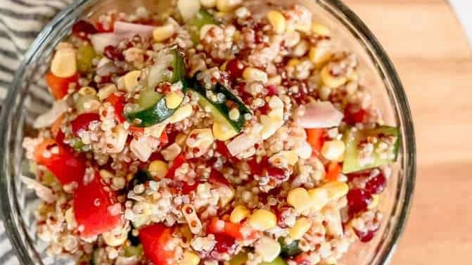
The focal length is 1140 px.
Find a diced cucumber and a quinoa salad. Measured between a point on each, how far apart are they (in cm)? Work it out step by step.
Diced cucumber: at (148, 94), depth ≈ 40.8 cm
Quinoa salad: at (207, 166), depth ≈ 42.3 cm
Difference in the image plane ≈ 3.4 cm
Depth difference = 42.3 - 40.8 = 1.5 cm
Total distance = √(difference in the image plane² + depth difference²) = √(3.4² + 1.5²) = 3.7 cm
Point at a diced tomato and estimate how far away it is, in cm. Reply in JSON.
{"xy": [94, 208], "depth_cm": 41.3}
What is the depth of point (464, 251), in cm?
49.5
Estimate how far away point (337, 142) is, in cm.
43.0
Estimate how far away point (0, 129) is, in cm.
45.6
